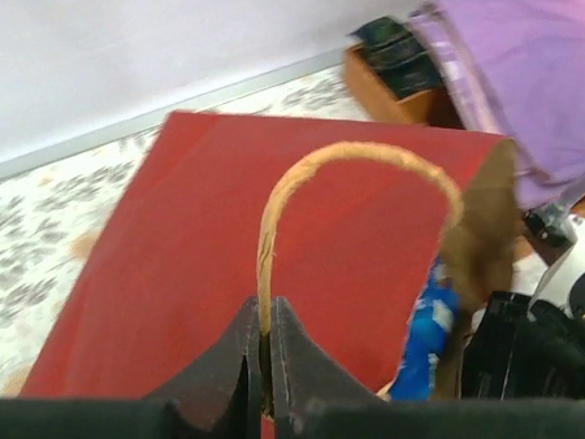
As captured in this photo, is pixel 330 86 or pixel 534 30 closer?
pixel 534 30

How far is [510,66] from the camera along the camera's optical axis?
1.457ft

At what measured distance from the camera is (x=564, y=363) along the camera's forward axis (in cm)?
26.5

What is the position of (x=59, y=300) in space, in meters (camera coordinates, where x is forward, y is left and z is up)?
(0.446, 0.212, -0.074)

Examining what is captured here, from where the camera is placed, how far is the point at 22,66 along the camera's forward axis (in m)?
0.468

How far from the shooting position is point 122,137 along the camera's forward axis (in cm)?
54.2

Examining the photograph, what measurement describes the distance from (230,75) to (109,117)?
0.142m

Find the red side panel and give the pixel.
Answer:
[209,226]

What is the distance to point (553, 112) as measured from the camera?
0.434 metres

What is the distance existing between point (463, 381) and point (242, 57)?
0.409 m

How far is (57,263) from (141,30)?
0.235 metres

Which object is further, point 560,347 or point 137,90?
point 137,90

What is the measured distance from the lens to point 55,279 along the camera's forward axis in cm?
45.7

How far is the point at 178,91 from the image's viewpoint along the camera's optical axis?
0.564 metres

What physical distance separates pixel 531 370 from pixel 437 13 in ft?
1.064

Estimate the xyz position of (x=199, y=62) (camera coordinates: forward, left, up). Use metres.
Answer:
(0.547, 0.100, 0.167)

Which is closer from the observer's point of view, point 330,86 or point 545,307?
point 545,307

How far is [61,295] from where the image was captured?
17.66 inches
